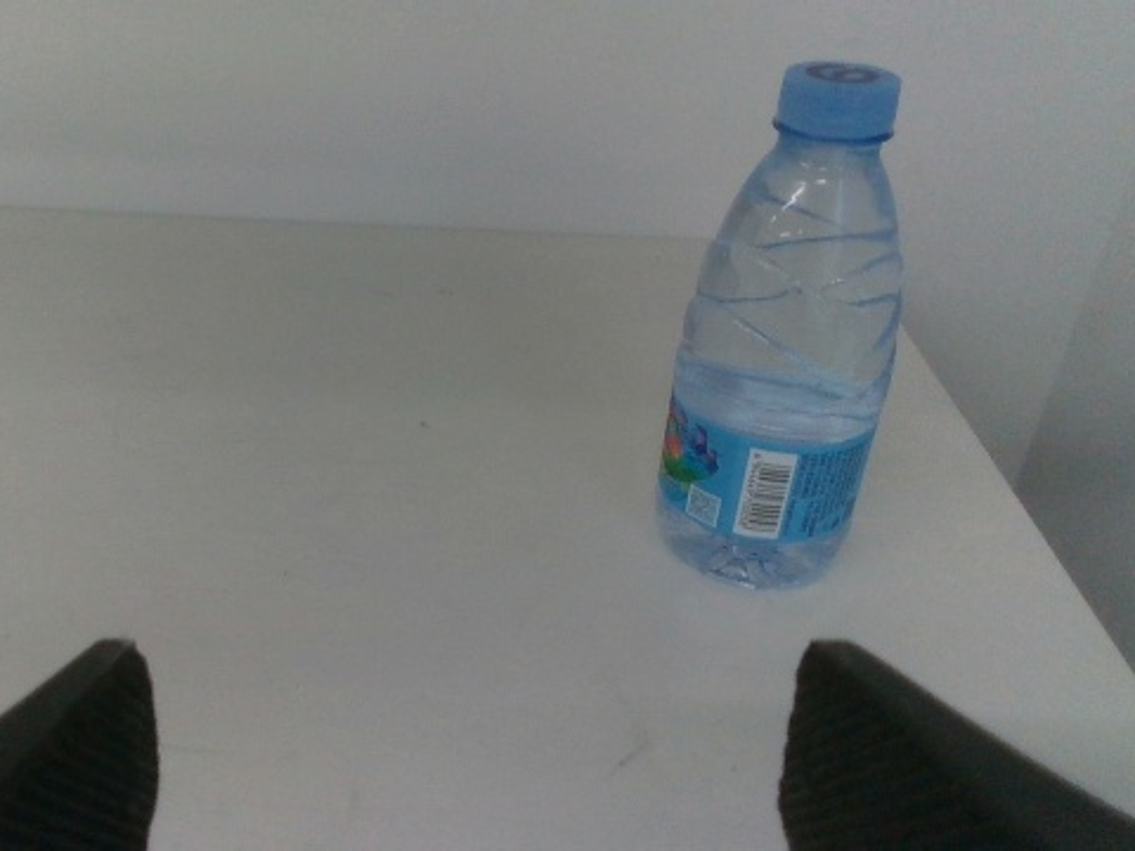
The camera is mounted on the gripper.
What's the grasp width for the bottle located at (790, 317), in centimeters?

6.0 cm

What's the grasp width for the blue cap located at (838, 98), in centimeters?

3.0 cm

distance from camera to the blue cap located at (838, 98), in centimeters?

28.9 cm

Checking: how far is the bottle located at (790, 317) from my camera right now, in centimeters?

31.6 cm

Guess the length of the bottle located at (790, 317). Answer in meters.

0.165 m

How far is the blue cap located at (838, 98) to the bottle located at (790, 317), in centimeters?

6.3 cm

